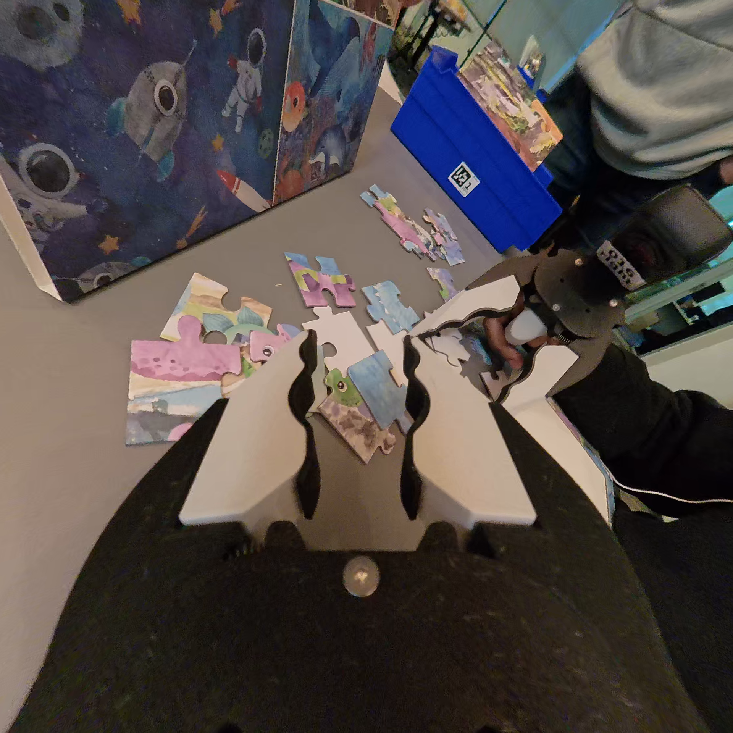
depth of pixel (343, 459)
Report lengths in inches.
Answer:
In camera coordinates, pixel (343, 459) has a depth of 7.0 inches.
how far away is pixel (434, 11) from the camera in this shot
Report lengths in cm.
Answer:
Pixel (434, 11) has a depth from the camera of 308.6 centimetres.
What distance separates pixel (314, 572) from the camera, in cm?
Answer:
Pixel (314, 572) appears at a camera distance of 5.1 centimetres.
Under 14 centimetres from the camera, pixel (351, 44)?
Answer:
Nope
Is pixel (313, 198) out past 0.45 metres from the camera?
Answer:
Nope
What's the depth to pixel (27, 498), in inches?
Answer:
The estimated depth of pixel (27, 498) from the camera is 4.0 inches.
